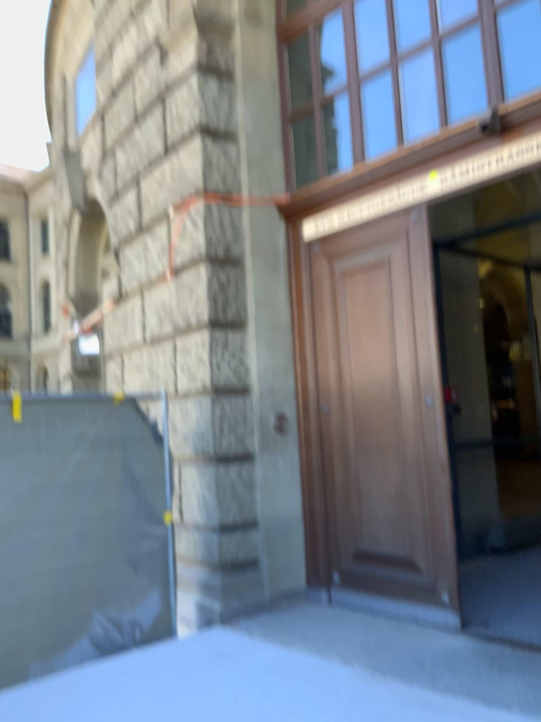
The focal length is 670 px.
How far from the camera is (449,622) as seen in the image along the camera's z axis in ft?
14.1

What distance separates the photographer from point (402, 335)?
4676 mm

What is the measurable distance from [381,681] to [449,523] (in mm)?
1261

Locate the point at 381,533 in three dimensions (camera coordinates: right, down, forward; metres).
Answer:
(0.79, 1.23, 4.75)

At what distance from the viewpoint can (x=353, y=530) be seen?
16.2ft

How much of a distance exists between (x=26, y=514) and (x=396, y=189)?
3322 mm

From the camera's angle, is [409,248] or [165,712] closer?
[165,712]

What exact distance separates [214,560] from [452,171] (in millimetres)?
3184

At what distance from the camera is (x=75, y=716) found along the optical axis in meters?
3.36

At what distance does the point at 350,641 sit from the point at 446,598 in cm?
70

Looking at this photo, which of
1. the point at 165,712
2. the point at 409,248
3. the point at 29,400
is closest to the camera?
the point at 165,712

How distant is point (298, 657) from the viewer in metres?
3.97

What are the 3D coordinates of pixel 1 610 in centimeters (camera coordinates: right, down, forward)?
(-172, 160, 428)

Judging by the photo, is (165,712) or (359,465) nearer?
(165,712)

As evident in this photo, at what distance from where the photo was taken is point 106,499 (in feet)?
15.6

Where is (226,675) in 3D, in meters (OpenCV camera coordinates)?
(-0.24, 1.76, 3.74)

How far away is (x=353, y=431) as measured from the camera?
16.2 ft

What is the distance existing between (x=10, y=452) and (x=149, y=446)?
101 centimetres

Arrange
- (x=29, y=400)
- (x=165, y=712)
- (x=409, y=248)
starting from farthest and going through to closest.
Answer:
(x=409, y=248)
(x=29, y=400)
(x=165, y=712)

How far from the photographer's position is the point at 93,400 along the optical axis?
4.68 meters

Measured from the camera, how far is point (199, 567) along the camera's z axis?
4982 millimetres

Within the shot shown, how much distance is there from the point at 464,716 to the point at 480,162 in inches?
122
